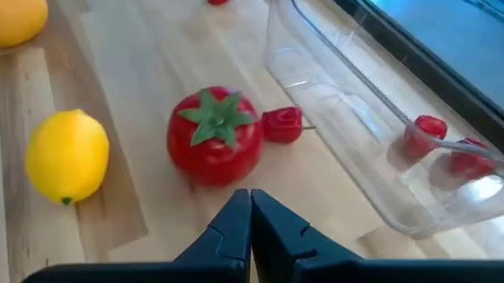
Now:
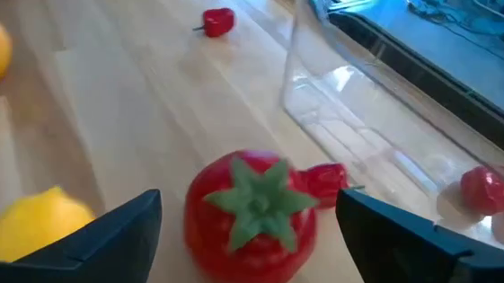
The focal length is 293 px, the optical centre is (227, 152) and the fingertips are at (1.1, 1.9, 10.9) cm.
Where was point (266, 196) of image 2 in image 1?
[221, 114]
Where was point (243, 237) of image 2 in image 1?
[202, 138]
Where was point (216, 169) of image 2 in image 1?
[191, 97]
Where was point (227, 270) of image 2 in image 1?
[194, 166]
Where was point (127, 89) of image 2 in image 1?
[137, 44]
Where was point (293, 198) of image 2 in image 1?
[239, 116]
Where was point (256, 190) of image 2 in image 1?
[215, 111]
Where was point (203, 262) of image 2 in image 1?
[178, 160]
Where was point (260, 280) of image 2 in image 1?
[216, 174]
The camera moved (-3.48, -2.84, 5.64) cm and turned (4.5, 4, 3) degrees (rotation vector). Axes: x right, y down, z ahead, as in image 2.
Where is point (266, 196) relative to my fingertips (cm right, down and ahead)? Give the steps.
Match in image 1: (221, 114)
Lens distortion: small
With the camera's turn undone = (221, 114) rotated by (-4.5, -4, -3) degrees = (199, 138)
Shift in x = 199 - 266 = -67 px
Pixels from centre = 199 - 227 = -28 px
Depth = (focal length × move right - pixels from centre × move ahead) / shift = (293 × (-3.48) - (-28) × 5.64) / (-67) = (-1019.64 - (-157.92)) / (-67) = -861.72 / (-67) = 12.9 cm
Right of the camera = (x - centre x) × depth / focal length = (266 - 227) × 12.9 / 293 = 1.7 cm
Down from the camera = (y - centre y) × depth / focal length = (196 - 152) × 12.9 / 293 = 1.9 cm
From the fingertips = (right, down, depth) - fingertips = (1.7, 1.9, 12.9) - (1.1, 1.9, 10.9) = (0.6, 0.0, 2.0) cm
If I closed now, would that point be between the fingertips? no
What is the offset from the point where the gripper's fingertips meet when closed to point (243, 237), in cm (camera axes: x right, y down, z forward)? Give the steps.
Match in image 1: (202, 138)
Lens distortion: small
With the camera's turn undone = (202, 138) rotated by (-4.5, -4, -3) degrees = (181, 163)
Shift in y = 163 - 237 = -74 px
Pixels from centre = 163 - 152 = 11 px
Depth = (focal length × move down - pixels from centre × move ahead) / shift = (293 × (-2.84) - 11 × 5.64) / (-74) = (-832.12 - 62.04) / (-74) = -894.16 / (-74) = 12.1 cm
Right of the camera = (x - centre x) × depth / focal length = (243 - 227) × 12.1 / 293 = 0.7 cm
Down from the camera = (y - centre y) × depth / focal length = (237 - 152) × 12.1 / 293 = 3.5 cm
From the fingertips = (right, down, depth) - fingertips = (0.7, 3.5, 12.1) - (1.1, 1.9, 10.9) = (-0.4, 1.6, 1.2) cm
If I closed now, would that point be between the fingertips? no
